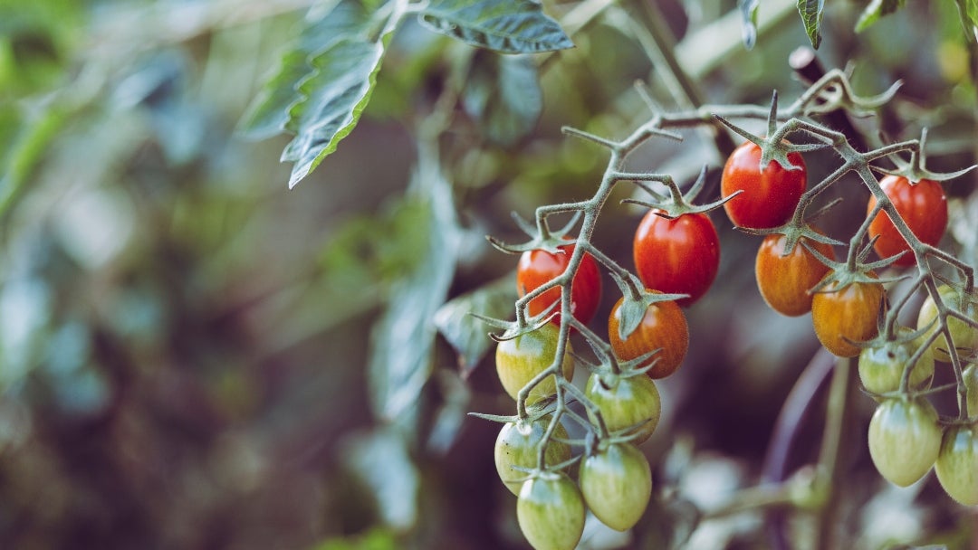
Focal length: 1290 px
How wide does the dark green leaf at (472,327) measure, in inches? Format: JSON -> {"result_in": 0.9}
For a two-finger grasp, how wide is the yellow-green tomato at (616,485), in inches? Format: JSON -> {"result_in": 0.8}
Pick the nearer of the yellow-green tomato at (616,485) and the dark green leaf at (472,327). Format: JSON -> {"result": "yellow-green tomato"}
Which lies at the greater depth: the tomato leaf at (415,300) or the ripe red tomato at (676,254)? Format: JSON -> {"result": "tomato leaf"}
